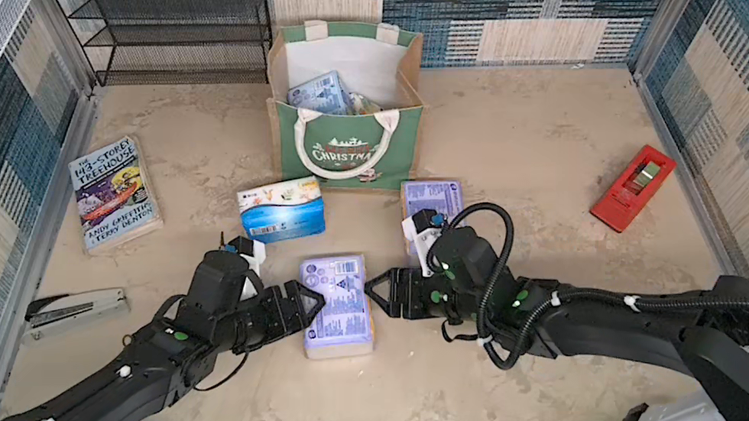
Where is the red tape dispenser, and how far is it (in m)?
(642, 177), 0.979 m
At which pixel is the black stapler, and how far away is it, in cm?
(82, 312), 88.3 cm
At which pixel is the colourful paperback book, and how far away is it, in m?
(116, 202), 1.007 m
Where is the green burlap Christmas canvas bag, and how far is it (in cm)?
(345, 103), 100.2 cm
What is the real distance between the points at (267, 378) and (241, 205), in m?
0.259
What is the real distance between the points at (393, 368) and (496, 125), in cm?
51.8
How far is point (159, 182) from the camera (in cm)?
106.4
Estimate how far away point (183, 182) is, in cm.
106.7
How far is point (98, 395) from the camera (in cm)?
52.2
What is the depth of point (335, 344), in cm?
82.1
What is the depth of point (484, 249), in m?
0.678
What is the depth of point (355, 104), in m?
1.051
